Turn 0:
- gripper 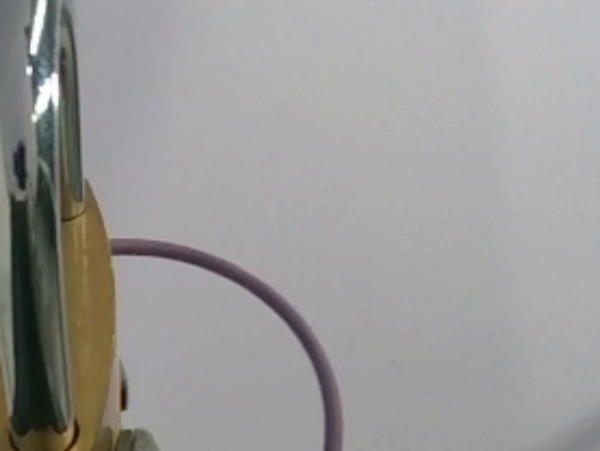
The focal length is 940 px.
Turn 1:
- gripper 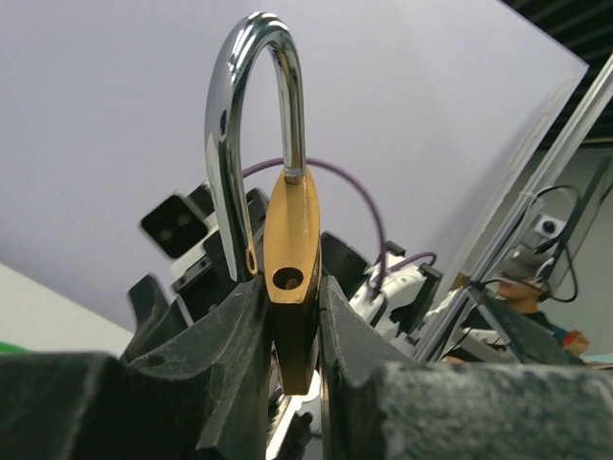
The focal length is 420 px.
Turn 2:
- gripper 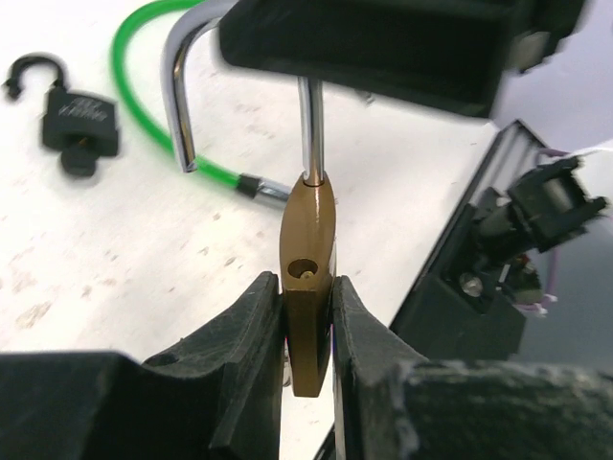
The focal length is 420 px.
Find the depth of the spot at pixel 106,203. Depth: 34.6 cm.
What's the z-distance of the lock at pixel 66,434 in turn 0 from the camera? It's about 10.7 cm away.
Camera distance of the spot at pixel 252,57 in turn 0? Estimated at 89.0 cm.
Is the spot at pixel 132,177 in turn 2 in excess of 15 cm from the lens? yes
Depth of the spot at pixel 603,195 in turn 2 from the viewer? I'd say 38.5 cm.
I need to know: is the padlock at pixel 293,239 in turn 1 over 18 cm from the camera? no
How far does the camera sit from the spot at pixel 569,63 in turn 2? Looks like 61.3 cm.
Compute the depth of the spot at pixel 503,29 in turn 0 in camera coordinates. Roughly 96.6 cm from the viewpoint.
